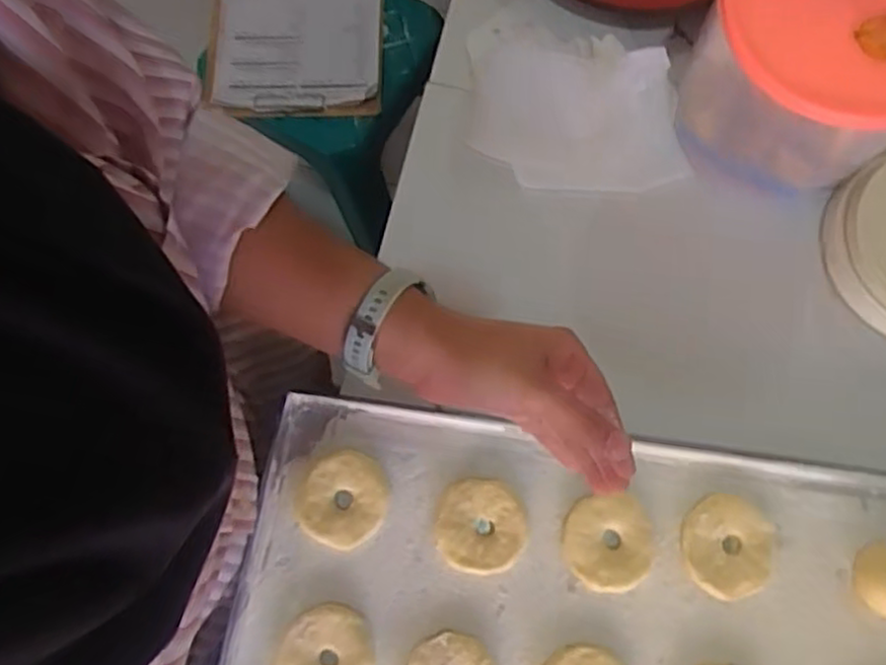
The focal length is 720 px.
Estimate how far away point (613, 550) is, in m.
0.46
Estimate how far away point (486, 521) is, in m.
0.46
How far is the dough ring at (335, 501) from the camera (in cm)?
47.2
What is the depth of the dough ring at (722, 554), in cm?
45.7
